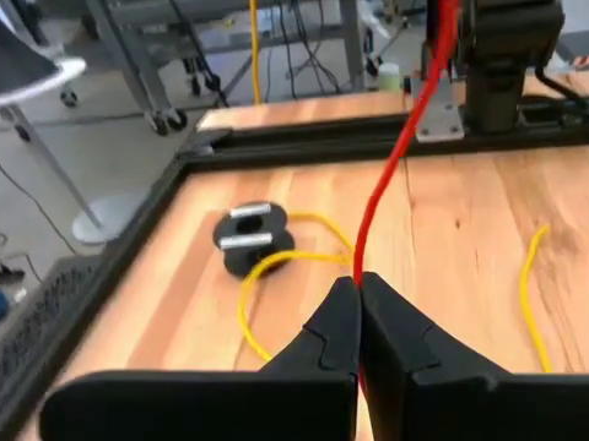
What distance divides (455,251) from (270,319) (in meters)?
0.160

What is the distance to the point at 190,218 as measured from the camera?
436 millimetres

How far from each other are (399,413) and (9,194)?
268.2cm

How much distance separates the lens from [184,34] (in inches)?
91.77

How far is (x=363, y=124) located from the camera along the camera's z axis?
0.473 m

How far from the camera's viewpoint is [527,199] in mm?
346

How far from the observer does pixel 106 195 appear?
6.561 feet

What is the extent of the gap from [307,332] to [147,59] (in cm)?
246.1

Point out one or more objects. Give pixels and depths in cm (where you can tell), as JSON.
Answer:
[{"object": "reddish-orange cord", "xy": [400, 146]}, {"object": "black reel", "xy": [249, 233], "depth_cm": 34.4}]

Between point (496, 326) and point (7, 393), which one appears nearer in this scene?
point (496, 326)

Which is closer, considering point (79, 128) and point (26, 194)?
point (26, 194)

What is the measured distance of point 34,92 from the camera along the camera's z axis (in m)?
1.372

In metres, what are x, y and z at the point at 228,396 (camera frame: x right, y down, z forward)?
(-0.006, 0.015, 0.034)

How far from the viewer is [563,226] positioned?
0.313 metres

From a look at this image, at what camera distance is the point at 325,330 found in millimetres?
70

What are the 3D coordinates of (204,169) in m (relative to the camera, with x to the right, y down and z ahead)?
(-0.111, -0.063, 0.502)

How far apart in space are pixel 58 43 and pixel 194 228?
3195 mm

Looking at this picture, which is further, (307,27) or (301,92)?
(301,92)
